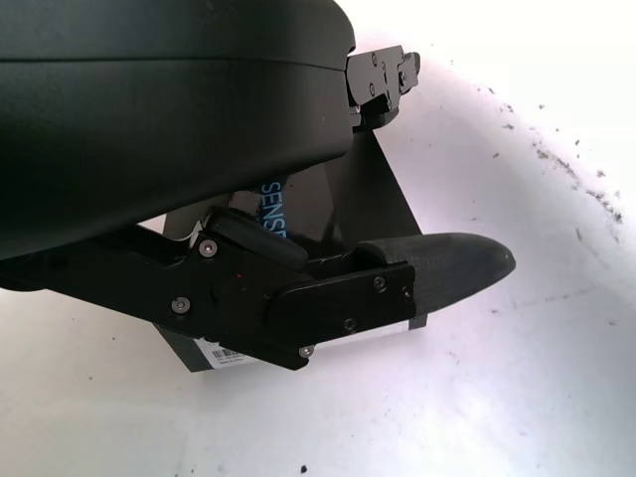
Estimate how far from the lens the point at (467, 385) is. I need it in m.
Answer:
Close to 0.153 m.
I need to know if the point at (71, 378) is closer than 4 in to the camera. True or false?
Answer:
False.
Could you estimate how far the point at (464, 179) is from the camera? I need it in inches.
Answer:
Maybe 8.7 in.
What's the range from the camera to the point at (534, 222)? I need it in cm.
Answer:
Roughly 19.7 cm.
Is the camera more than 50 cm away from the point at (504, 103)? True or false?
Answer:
False.
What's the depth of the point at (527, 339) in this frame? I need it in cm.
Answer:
Around 16.1 cm.
